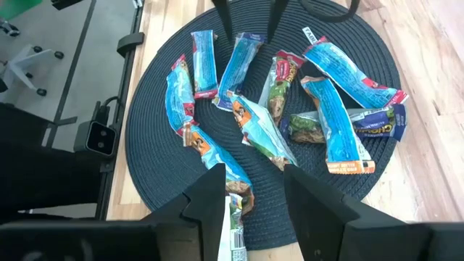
Input: Give the lateral move that would center the gripper on the wrapper located at 349,156. (in centimeters) Number only. Use signs: + is right.
Output: +9.2
Input: how far do the fingers have to go forward to get to the wrapper located at 349,156
(in centimeters) Number only.
Output: 9.1
Input: tcp to the blue Chewy granola bar located at 249,40 along the approach axis, how far
(in centimeters) Number only.
Output: 26.4
Input: End effector frame, image vertical: up or down toward the blue Chewy granola bar located at 249,40?
Output: up
